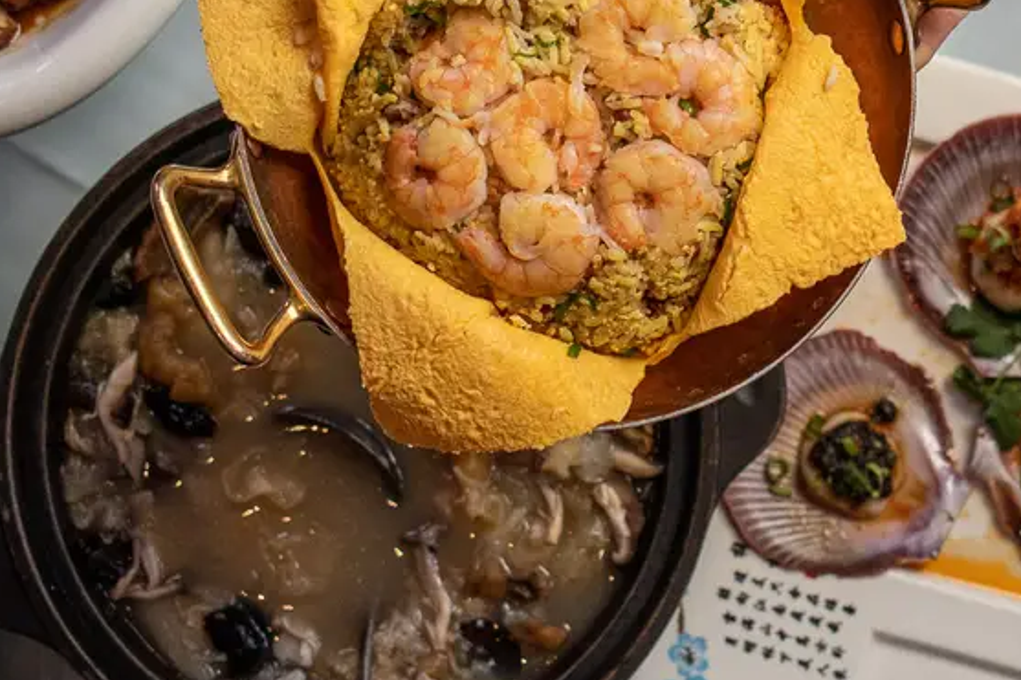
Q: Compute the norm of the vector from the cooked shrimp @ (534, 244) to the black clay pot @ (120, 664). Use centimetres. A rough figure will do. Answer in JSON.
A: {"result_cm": 25}
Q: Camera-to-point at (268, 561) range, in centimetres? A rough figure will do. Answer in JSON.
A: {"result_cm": 77}
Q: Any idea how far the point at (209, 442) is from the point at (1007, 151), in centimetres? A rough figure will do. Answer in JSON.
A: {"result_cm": 36}
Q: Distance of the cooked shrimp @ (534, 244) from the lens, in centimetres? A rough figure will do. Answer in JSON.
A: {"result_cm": 63}
